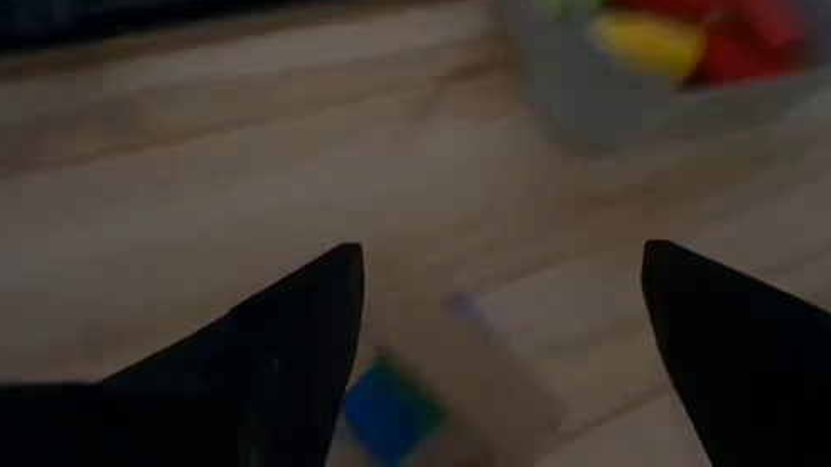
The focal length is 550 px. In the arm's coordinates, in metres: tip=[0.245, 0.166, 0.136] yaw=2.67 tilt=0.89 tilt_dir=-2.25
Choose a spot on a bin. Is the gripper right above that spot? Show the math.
Bin: at (609, 107)
Spot straight below the gripper: (435, 339)
Offset right in the picture ≈ 0.085 m
Offset up in the picture ≈ 0.115 m
Picture right, in the arm's axes = (cos(yaw), sin(yaw)) = (cos(2.67), sin(2.67)) = (-0.891, 0.454)
Picture up, in the arm's axes = (-sin(yaw), cos(yaw)) = (-0.454, -0.891)
Move = offset right × picture right + offset up × picture up = 0.085 × (-0.891, 0.454) + 0.115 × (-0.454, -0.891) = (-0.128, -0.064) m
Goal = tip + move = (0.245, 0.166) + (-0.128, -0.064) = (0.117, 0.102) m
Length of the move = √((-0.128)² + (-0.064)²) = 0.143 m
Lined up (within 0.02 m)? 0.143 ≥ 0.02, so no
